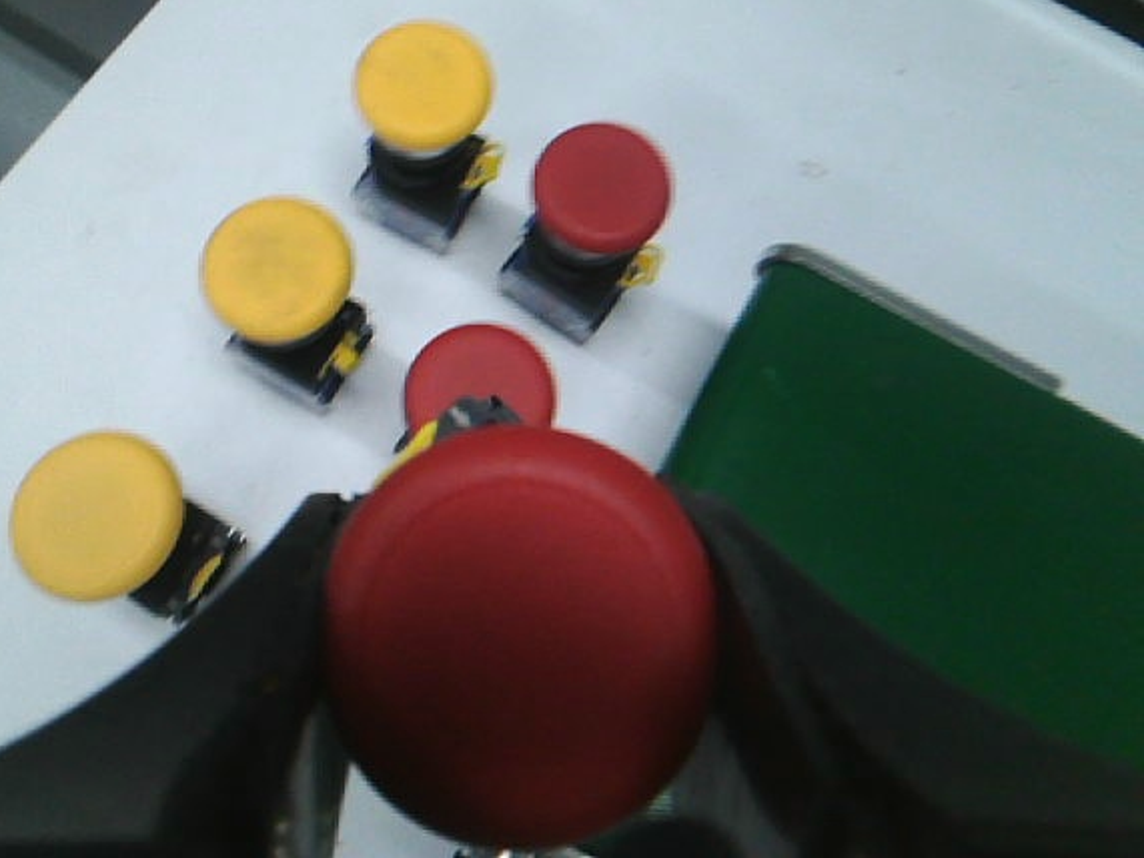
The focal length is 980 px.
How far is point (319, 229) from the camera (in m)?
0.251
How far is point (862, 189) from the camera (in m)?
0.352
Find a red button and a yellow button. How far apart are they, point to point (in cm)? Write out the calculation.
Red button: pixel (523, 598), depth: about 9.5 cm
Yellow button: pixel (95, 526), depth: about 22.5 cm
Difference in the image plane: about 9.7 cm
Depth difference = 22.5 - 9.5 = 13.0 cm
Distance = sqrt(difference in the image plane^2 + depth difference^2) = sqrt(9.7^2 + 13.0^2) = 16.2 cm
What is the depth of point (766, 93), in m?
0.363
